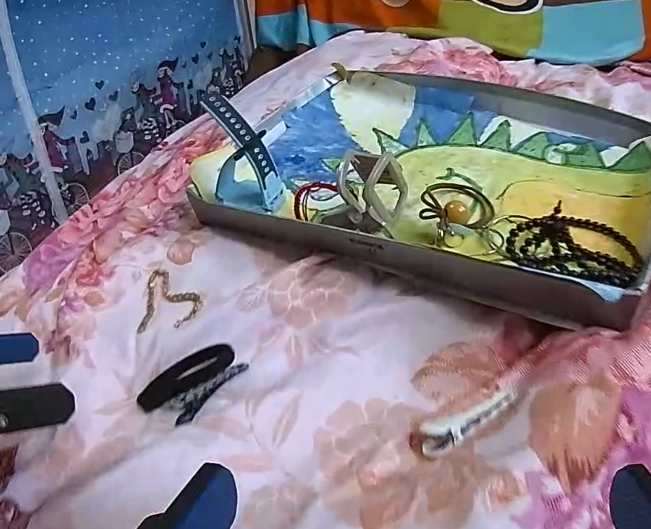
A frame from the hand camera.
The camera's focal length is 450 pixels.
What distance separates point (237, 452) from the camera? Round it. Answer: approx. 0.18m
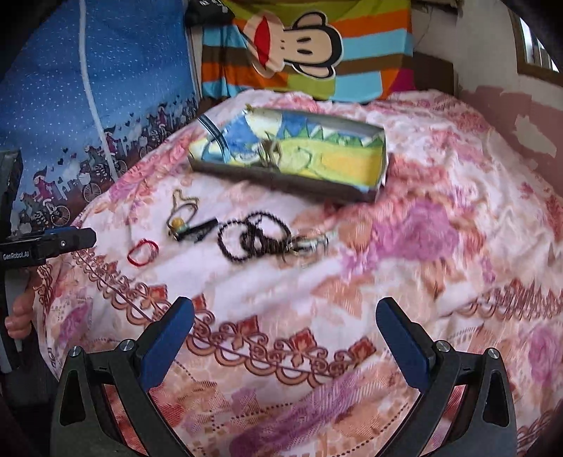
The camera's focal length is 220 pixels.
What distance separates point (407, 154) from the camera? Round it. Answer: approx. 0.39m
